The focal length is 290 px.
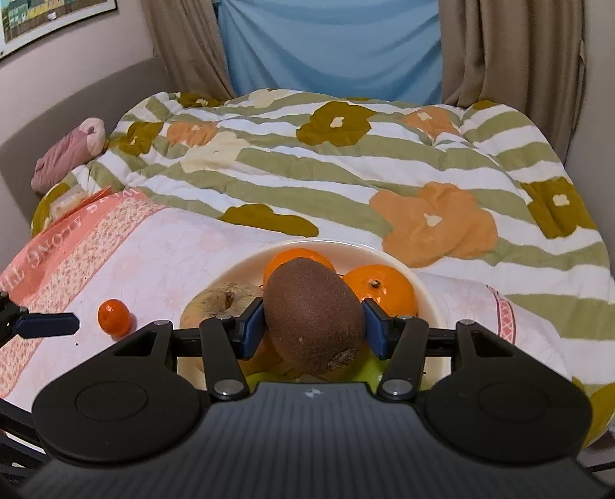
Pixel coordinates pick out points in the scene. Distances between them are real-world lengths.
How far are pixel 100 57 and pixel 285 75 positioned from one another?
1.053 metres

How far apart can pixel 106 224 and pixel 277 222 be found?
0.351 metres

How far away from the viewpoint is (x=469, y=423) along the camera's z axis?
4.1 cm

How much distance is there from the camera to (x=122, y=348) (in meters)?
0.067

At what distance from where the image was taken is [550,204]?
1.702ft

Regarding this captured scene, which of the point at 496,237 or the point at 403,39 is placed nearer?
the point at 496,237

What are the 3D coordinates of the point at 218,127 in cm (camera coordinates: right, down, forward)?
(-35.6, -42.3, 99.7)

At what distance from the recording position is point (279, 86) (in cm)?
141.2

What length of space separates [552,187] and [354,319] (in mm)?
764

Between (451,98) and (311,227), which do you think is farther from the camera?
(451,98)

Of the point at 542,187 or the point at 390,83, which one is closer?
the point at 542,187

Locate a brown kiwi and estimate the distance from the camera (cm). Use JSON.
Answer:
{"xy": [313, 319], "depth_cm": 11.5}

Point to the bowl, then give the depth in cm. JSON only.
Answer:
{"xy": [422, 294], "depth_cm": 19.5}

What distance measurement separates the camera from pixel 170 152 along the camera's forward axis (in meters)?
0.961

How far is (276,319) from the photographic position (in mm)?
122

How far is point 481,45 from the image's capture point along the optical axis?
697 millimetres

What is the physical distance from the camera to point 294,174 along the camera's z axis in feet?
2.413

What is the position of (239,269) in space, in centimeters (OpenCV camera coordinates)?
(-6.3, 2.7, 24.4)

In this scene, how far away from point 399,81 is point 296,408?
56.15 inches
